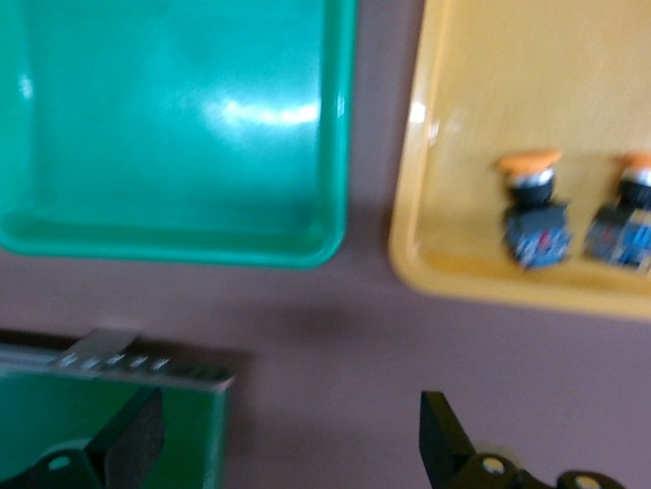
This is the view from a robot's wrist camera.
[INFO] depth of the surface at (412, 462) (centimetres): 36
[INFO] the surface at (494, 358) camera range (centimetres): 35
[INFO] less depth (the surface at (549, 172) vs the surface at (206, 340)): surface at (549, 172)
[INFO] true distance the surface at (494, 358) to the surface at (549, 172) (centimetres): 15
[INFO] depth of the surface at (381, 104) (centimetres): 31
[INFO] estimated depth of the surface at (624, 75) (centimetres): 30
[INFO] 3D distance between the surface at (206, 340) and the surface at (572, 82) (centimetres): 33
